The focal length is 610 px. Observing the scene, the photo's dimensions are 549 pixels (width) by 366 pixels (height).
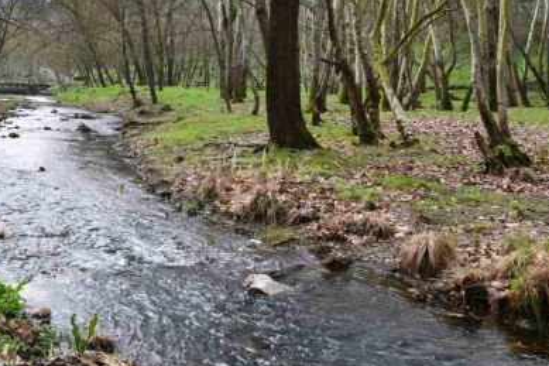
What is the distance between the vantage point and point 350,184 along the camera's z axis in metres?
11.8

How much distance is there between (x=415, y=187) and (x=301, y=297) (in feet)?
15.9

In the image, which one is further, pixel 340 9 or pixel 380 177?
pixel 340 9

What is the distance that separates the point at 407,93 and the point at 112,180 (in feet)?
69.5

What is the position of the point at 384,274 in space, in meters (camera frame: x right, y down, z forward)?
(1.40, 1.19, 8.41)

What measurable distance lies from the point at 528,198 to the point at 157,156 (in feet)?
33.7

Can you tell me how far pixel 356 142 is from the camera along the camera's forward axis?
16.2 m

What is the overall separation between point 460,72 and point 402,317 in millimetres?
51348

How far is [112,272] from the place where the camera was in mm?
7908

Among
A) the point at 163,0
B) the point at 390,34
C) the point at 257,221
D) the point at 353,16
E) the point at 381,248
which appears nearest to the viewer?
the point at 381,248

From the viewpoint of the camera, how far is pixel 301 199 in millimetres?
11117

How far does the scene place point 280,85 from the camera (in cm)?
1376

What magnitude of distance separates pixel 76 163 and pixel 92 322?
12718 mm

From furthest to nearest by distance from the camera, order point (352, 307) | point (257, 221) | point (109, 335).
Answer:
point (257, 221) → point (352, 307) → point (109, 335)

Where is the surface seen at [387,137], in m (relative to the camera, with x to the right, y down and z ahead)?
(2.98, -1.25, 17.10)

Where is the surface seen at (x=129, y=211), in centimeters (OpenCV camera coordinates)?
(-278, 53, 1141)

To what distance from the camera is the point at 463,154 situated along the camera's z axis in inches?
600

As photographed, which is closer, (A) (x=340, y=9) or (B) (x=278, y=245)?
(B) (x=278, y=245)

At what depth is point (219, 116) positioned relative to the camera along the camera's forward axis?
23961 millimetres

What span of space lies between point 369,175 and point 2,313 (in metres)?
8.07

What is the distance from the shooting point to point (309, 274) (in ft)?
27.3

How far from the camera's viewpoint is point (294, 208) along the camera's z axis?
35.5 feet

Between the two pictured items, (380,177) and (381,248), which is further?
(380,177)
